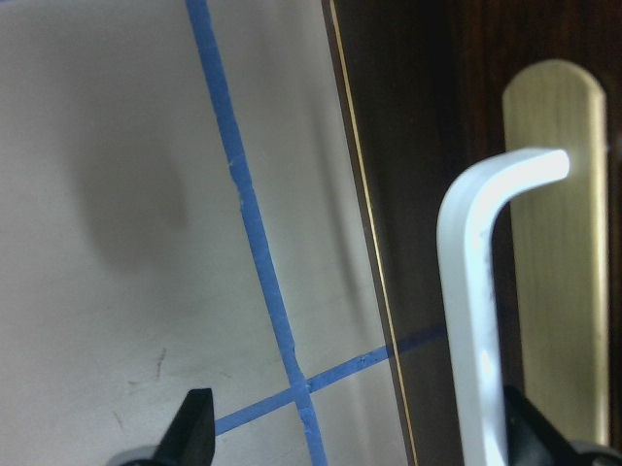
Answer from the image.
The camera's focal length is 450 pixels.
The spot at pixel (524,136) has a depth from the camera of 13.2 centimeters.
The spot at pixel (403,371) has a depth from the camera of 29.4 centimeters.
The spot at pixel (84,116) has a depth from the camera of 21.1 centimeters.
